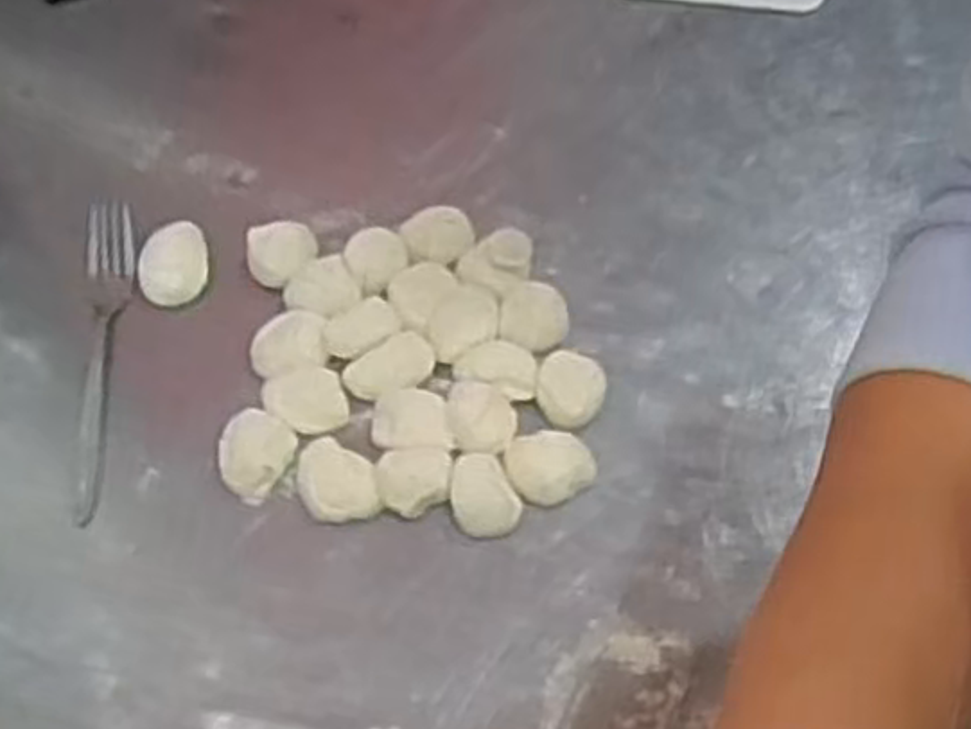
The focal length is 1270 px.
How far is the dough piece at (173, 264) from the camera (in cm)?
62.0
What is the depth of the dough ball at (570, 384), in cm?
58.7
